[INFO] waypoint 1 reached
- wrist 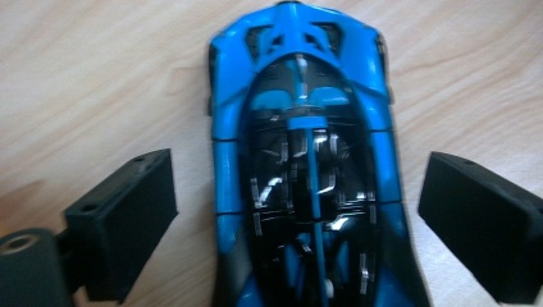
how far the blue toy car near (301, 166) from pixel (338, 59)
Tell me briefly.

roughly 4.8 cm

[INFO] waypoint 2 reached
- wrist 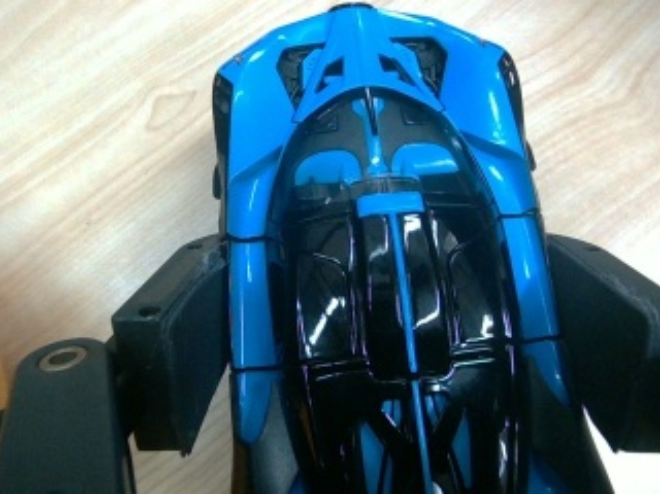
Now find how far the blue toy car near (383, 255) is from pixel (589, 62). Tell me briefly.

I get 13.9 cm.

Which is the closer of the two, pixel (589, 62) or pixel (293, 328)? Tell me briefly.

pixel (293, 328)

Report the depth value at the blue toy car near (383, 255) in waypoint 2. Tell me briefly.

Maybe 7.7 cm.

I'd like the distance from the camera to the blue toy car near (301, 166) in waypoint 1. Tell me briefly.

The camera is 7.8 cm from the blue toy car near (301, 166) in waypoint 1.

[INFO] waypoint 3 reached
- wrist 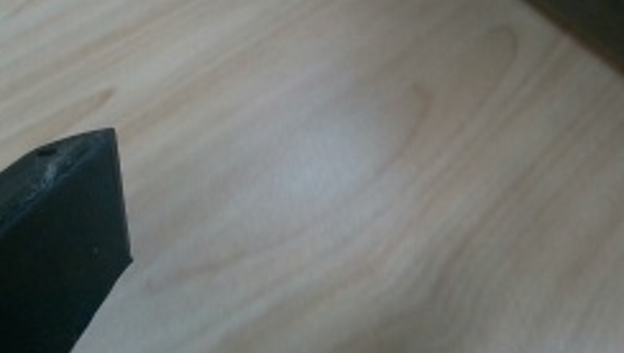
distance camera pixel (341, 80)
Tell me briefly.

About 17.2 cm.

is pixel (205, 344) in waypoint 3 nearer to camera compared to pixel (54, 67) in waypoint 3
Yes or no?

yes

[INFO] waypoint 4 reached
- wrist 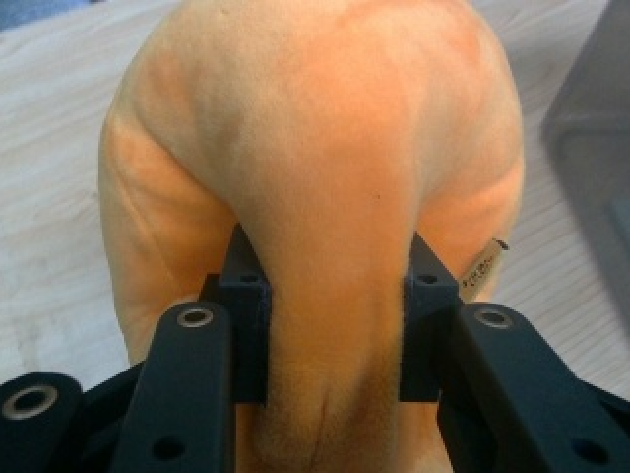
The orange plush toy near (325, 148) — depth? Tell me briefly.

Roughly 7.7 cm from the viewpoint.

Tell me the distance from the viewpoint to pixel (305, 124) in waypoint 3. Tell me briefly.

Estimated at 16.4 cm.

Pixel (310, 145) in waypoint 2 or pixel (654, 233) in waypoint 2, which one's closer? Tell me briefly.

Pixel (310, 145) in waypoint 2 is in front.

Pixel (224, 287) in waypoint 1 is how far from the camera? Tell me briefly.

7.5 cm or so.

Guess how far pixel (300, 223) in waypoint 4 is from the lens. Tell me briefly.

Approximately 7.9 cm.

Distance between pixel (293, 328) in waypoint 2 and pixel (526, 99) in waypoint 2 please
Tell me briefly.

12.9 cm or so.

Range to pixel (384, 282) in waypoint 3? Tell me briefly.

Estimated at 14.2 cm.

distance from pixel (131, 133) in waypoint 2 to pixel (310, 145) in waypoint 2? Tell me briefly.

It comes to 10.2 cm.

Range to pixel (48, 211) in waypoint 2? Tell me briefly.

Close to 15.4 cm.

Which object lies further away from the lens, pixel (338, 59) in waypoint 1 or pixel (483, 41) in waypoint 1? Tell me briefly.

Pixel (483, 41) in waypoint 1, it's more distant.

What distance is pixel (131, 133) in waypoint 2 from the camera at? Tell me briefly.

That's 16.1 cm.

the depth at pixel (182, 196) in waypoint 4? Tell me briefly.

It's 10.1 cm away.

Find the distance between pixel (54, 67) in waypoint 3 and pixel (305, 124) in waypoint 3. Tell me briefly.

It comes to 7.9 cm.

